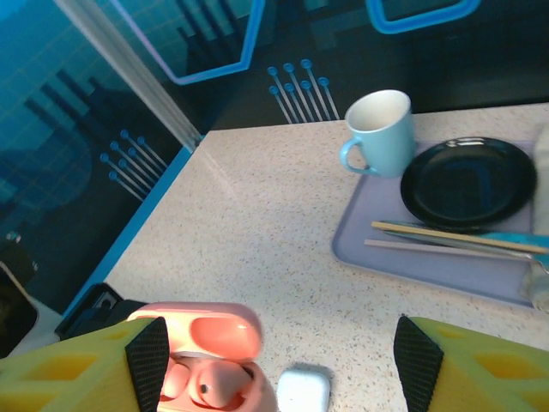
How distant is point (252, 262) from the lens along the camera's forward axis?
527 mm

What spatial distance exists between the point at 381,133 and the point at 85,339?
405 millimetres

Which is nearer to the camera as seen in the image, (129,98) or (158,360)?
(158,360)

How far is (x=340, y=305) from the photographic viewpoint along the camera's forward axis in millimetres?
416

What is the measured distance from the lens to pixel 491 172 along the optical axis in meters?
0.411

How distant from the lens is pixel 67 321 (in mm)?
177

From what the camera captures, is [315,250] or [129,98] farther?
[129,98]

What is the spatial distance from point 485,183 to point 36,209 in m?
0.759

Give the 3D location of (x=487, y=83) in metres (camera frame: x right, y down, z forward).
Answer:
(0.302, -0.179, 0.473)

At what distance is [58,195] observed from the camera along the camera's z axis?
0.674m

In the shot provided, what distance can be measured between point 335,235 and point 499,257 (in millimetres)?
194

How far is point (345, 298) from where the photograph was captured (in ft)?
1.375

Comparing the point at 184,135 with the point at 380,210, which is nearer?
the point at 380,210

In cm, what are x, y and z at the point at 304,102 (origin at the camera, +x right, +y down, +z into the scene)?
(5.7, -20.7, 65.1)

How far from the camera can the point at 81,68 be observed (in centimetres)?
69.1

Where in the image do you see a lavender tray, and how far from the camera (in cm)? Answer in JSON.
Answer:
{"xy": [412, 257], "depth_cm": 40.6}

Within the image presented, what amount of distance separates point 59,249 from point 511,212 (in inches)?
30.50

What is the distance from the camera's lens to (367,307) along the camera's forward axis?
0.399 meters
